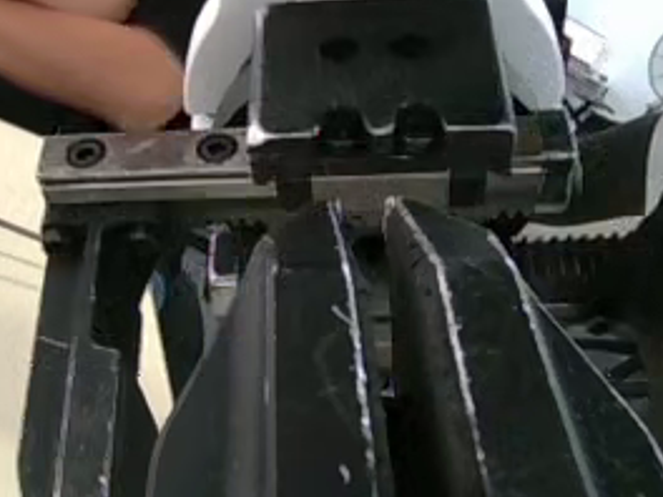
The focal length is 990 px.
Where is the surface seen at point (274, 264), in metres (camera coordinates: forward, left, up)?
(0.077, 0.004, -0.001)

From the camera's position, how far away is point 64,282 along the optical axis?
0.446ft

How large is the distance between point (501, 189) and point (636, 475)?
2.73 inches

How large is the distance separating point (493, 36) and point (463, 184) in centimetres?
2.0

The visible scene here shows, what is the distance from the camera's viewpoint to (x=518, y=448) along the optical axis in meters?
0.063

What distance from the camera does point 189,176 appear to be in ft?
0.439

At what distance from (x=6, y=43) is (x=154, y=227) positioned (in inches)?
29.60

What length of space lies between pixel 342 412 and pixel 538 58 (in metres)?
0.087

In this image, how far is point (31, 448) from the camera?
0.387ft

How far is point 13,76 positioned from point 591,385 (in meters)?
0.840

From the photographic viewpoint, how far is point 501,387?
0.217 ft

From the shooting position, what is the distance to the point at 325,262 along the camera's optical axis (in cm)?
7.7

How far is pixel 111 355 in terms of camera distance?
12.8 cm

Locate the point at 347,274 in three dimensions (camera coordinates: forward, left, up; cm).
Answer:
(7.6, -0.1, -0.2)

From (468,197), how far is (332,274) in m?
0.059

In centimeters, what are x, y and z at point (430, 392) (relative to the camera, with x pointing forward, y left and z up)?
(6.9, -0.7, -1.0)

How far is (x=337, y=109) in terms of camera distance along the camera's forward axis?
0.127 m

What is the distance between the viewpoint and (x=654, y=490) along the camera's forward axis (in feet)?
0.215
